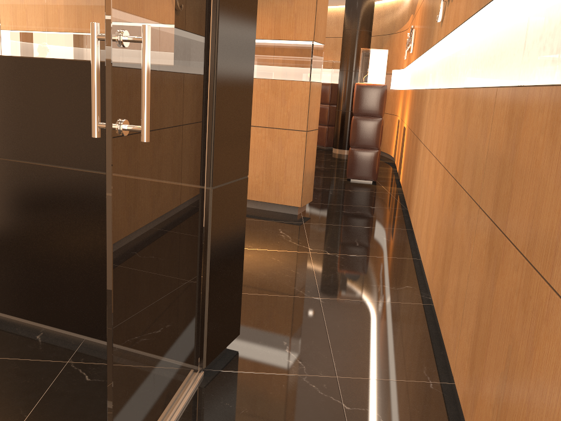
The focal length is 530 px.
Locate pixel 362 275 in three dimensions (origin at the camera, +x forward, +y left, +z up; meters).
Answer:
(4.13, -0.63, -0.50)

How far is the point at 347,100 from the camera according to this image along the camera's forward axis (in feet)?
37.2

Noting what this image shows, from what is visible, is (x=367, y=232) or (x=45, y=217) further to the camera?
(x=367, y=232)

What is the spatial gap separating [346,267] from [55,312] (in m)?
2.26

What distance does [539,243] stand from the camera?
1.51m

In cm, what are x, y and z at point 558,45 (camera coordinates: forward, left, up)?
(153, -80, 47)

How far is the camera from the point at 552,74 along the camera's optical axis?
5.09ft

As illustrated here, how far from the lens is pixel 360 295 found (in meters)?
3.73

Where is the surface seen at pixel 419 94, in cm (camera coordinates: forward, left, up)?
(604, -159, 132)

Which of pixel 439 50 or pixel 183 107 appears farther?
pixel 439 50

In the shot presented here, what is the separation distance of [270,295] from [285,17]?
3.17 metres

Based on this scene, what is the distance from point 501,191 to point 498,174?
10cm

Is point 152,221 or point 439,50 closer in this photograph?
point 152,221

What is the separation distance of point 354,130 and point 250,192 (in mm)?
2754

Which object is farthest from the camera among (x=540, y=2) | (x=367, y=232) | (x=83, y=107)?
(x=367, y=232)

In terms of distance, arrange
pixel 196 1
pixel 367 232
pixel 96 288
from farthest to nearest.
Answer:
pixel 367 232 → pixel 96 288 → pixel 196 1

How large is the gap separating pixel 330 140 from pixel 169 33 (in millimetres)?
10838

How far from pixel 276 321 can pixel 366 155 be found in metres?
5.32

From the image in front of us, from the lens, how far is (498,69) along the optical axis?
225 cm

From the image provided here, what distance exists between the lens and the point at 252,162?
5.92m

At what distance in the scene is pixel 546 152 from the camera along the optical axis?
152cm

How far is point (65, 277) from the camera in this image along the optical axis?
108 inches

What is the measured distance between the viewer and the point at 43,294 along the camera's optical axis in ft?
9.27
